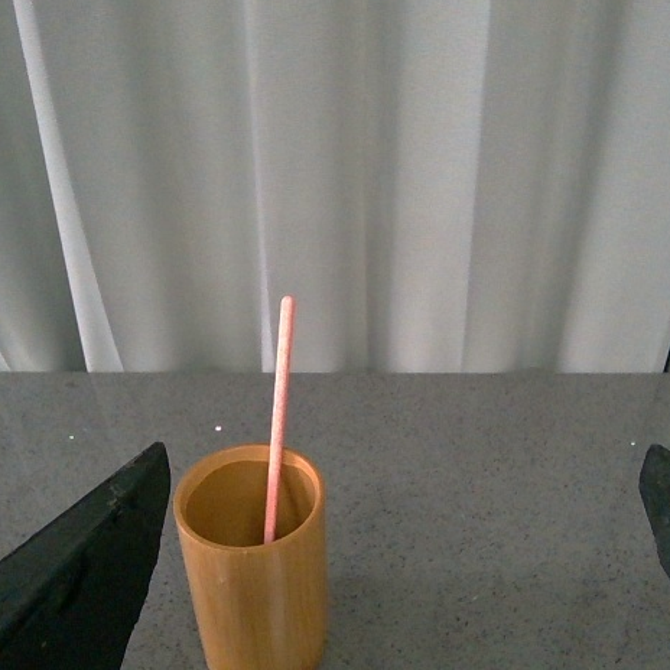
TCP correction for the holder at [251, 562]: 5.4 cm left, 16.7 cm down
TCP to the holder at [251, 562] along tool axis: 10.9 cm
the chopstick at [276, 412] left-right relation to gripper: Left
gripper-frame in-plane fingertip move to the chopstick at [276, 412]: 4.7 cm left, 13.1 cm down
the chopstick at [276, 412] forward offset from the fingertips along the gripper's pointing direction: 18.0 cm
